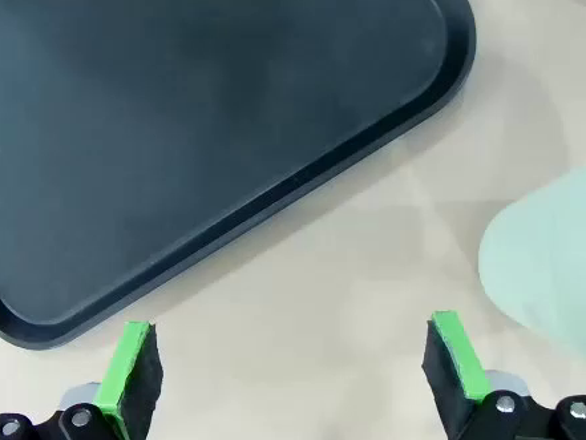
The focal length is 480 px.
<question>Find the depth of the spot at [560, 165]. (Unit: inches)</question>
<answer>Depth: 9.3 in.</answer>
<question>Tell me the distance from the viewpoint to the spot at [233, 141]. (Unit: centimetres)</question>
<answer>Roughly 25.3 cm from the viewpoint.</answer>
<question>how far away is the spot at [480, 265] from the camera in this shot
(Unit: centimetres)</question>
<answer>Around 23.6 cm.</answer>
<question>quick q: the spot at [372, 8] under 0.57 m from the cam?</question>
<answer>Yes.</answer>
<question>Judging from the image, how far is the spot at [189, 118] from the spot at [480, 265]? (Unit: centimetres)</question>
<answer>Just about 17.4 cm.</answer>
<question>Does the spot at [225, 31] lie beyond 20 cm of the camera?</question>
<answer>Yes.</answer>
